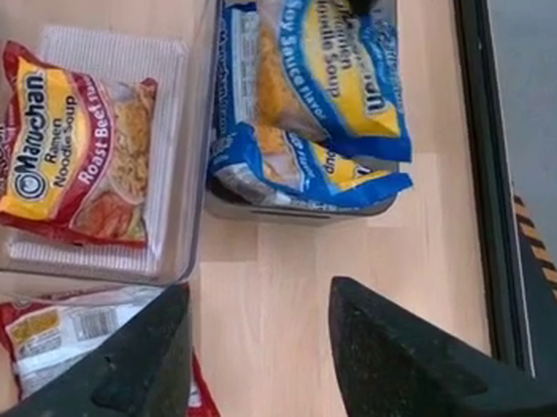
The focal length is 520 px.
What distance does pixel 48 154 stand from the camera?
13.55 inches

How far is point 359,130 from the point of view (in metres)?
0.35

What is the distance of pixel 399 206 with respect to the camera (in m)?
0.46

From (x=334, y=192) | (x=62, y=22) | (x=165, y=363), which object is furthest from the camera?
(x=62, y=22)

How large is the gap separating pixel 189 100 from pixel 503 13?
4.782 feet

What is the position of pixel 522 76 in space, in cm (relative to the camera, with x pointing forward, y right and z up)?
(157.3, 68.3, 37.1)

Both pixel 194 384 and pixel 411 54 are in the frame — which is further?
pixel 411 54

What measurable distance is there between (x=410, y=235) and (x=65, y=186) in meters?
0.28

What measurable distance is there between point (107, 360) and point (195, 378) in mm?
314

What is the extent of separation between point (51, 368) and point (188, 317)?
28.9 cm

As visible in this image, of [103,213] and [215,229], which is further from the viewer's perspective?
[215,229]

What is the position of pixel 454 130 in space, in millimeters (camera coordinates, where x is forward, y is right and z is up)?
(485, 154, 69)

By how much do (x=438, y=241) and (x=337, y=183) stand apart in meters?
0.17

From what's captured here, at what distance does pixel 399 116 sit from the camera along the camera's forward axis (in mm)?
355

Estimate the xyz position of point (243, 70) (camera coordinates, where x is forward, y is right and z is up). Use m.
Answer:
(0.355, -0.025, 0.094)

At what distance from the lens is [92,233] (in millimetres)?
356

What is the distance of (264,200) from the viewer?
32.7 centimetres

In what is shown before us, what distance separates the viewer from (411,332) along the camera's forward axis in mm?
83

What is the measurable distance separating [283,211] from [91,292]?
15.5 centimetres

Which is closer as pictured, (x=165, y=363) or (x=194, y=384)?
(x=165, y=363)

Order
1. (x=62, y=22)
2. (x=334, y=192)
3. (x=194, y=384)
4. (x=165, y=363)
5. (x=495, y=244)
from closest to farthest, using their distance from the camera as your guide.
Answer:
(x=165, y=363), (x=334, y=192), (x=194, y=384), (x=62, y=22), (x=495, y=244)

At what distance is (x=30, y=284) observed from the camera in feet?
1.21

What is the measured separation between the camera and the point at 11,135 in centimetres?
34.3
